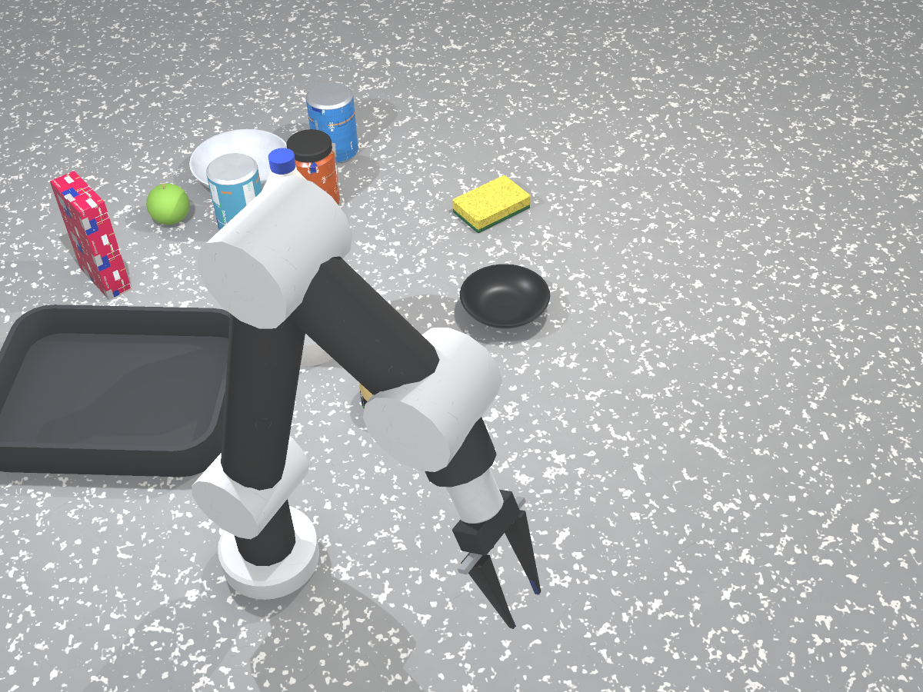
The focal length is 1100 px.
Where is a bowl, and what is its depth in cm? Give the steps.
Location: (504, 296)
Edge pixels: (460, 296), (549, 296)
Span in the image = 549 − 460 = 89 px
True span ≈ 12.4 cm
Distance from the camera = focal length × true span / span in the image = 1100 × 12.4 / 89 = 153.3 cm
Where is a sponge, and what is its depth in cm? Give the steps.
Location: (491, 204)
Edge pixels: (461, 218), (522, 189)
Span in the image = √((522 − 461)² + (218 − 189)²) = 68 px
True span ≈ 10.7 cm
Distance from the camera = focal length × true span / span in the image = 1100 × 10.7 / 68 = 173.1 cm
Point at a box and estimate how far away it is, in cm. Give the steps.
Location: (91, 234)
Edge pixels: (70, 172), (114, 297)
Span in the image = √((114 − 70)² + (297 − 172)²) = 133 px
True span ≈ 18.2 cm
Distance from the camera = focal length × true span / span in the image = 1100 × 18.2 / 133 = 150.5 cm
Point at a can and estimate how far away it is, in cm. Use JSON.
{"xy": [232, 184], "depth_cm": 157.9}
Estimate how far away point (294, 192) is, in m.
0.858
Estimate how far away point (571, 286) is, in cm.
157.5
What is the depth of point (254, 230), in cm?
82.7
